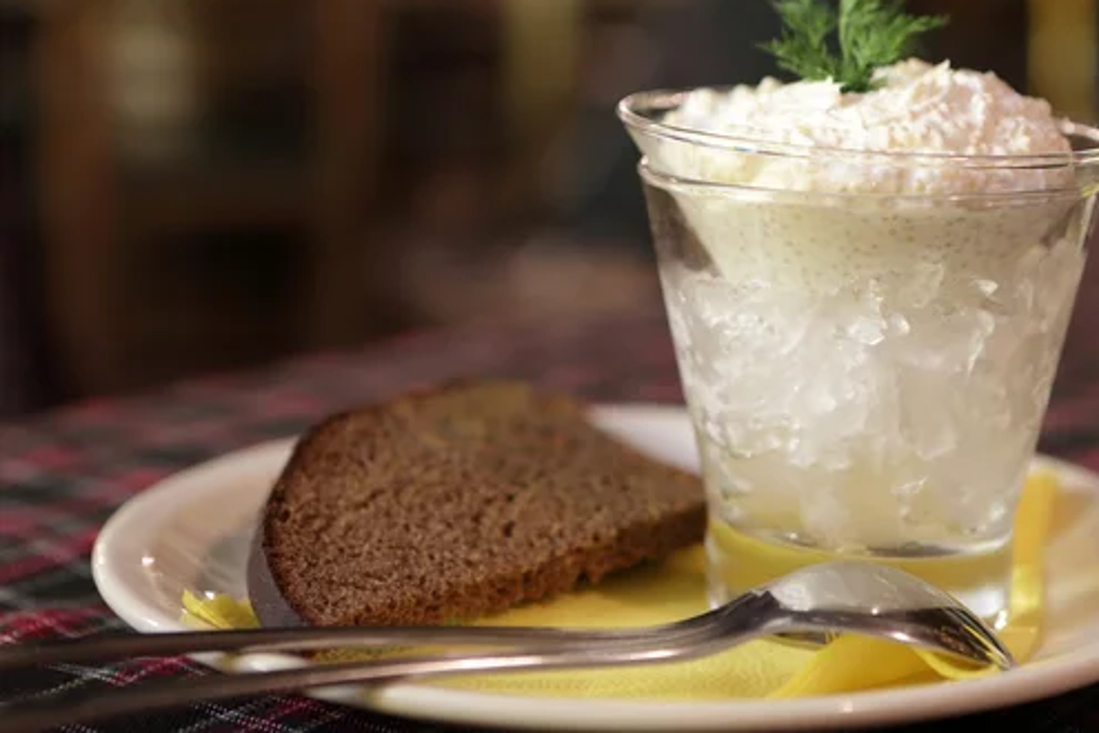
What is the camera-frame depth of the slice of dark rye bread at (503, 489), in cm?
45.6
